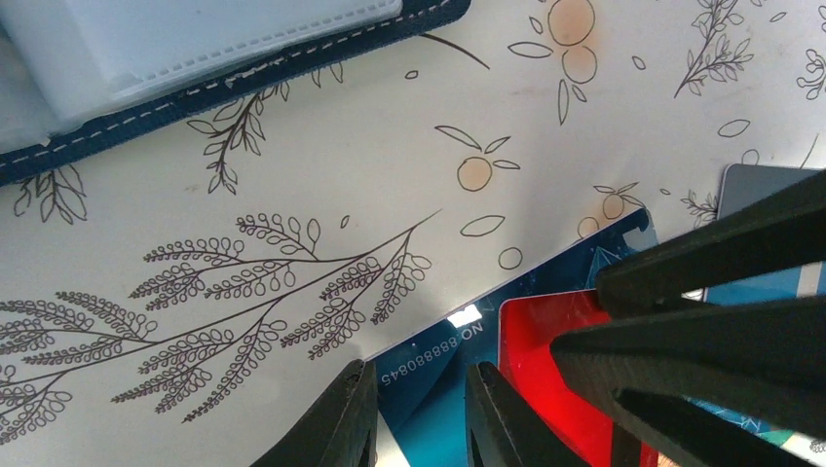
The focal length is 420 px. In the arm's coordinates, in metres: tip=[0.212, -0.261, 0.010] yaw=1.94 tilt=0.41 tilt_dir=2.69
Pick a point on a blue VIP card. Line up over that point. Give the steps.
Blue VIP card: pixel (423, 367)
Where the gripper would land: (416, 373)
Offset right in the picture ≈ 0.003 m
Offset up in the picture ≈ 0.001 m
Picture right, in the arm's axes = (cos(yaw), sin(yaw)) = (cos(1.94), sin(1.94)) = (-0.361, 0.933)
Picture up, in the arm's axes = (-sin(yaw), cos(yaw)) = (-0.933, -0.361)
Move = offset right * picture right + offset up * picture up = 0.003 * (-0.361, 0.933) + 0.001 * (-0.933, -0.361) = (-0.002, 0.002) m
New position = tip + move = (0.212, -0.261) + (-0.002, 0.002) = (0.210, -0.259) m
Distance to move = sqrt((-0.002)^2 + 0.002^2) = 0.003 m
Lined up to begin with (within 0.02 m)? 0.003 < 0.02, so yes
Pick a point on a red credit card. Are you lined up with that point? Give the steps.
Red credit card: pixel (535, 316)
Where the gripper would land: (416, 373)
Offset right in the picture ≈ 0.032 m
Offset up in the picture ≈ 0.010 m
Picture right, in the arm's axes = (cos(yaw), sin(yaw)) = (cos(1.94), sin(1.94)) = (-0.361, 0.933)
Picture up, in the arm's axes = (-sin(yaw), cos(yaw)) = (-0.933, -0.361)
Move = offset right * picture right + offset up * picture up = 0.032 * (-0.361, 0.933) + 0.010 * (-0.933, -0.361) = (-0.021, 0.026) m
New position = tip + move = (0.212, -0.261) + (-0.021, 0.026) = (0.191, -0.235) m
Distance to move = sqrt((-0.021)^2 + 0.026^2) = 0.033 m
Lined up (within 0.02 m)? 0.033 >= 0.02, so no
